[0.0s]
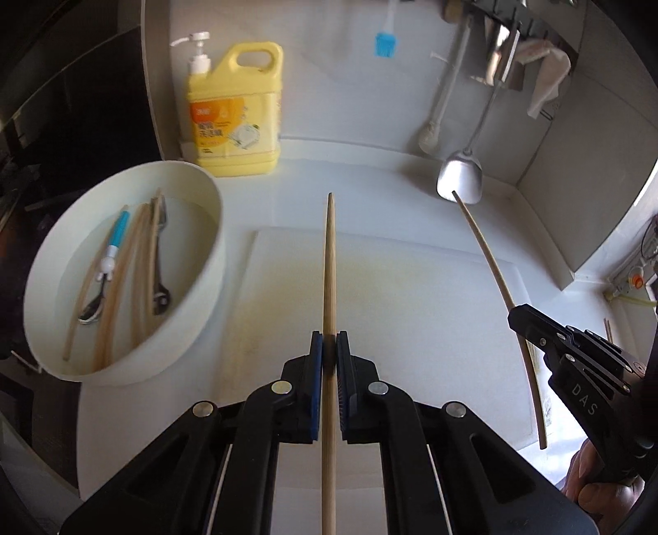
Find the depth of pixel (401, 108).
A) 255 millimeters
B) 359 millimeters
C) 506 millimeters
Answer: B
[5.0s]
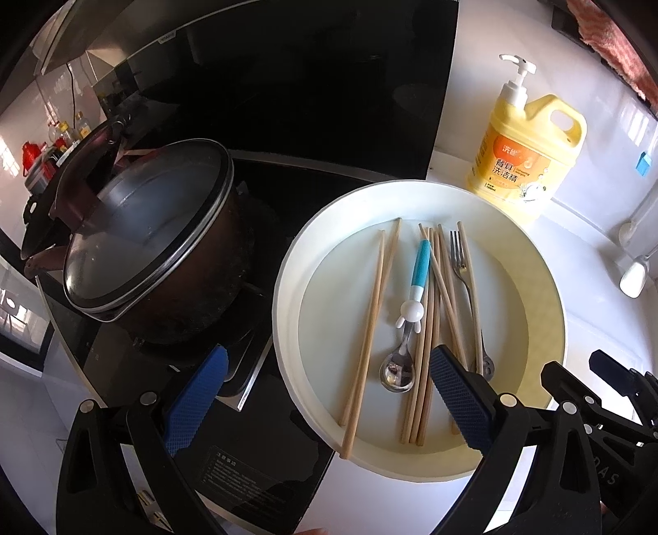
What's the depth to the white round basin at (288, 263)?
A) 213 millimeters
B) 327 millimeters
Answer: A
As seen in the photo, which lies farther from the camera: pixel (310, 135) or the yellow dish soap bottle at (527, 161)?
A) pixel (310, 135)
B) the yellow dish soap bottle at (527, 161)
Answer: A
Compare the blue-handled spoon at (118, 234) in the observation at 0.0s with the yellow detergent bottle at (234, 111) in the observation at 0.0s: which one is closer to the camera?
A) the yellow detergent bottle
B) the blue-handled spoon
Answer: B
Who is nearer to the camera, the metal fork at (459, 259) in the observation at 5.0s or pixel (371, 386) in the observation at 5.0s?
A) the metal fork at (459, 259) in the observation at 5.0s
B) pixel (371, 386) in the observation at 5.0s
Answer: B
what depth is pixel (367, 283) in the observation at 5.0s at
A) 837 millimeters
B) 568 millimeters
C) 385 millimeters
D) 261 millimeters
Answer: D
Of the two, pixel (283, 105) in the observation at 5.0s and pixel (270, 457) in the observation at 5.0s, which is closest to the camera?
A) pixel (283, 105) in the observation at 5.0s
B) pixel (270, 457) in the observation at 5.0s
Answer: B
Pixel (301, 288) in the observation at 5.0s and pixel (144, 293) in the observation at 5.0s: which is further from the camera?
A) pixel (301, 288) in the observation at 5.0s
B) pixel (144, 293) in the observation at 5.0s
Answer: A
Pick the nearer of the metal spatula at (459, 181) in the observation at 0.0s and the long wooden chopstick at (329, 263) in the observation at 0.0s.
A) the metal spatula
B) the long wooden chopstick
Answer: B
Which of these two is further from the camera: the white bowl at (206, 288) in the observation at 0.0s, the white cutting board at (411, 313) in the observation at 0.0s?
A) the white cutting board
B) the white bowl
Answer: A
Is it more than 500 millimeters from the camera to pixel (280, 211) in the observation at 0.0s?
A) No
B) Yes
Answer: A
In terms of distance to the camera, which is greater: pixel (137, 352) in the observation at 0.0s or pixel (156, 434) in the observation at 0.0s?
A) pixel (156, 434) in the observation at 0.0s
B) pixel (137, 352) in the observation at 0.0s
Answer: A
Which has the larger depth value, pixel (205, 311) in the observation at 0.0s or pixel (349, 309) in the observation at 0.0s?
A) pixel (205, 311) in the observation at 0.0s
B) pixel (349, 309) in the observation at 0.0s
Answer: B
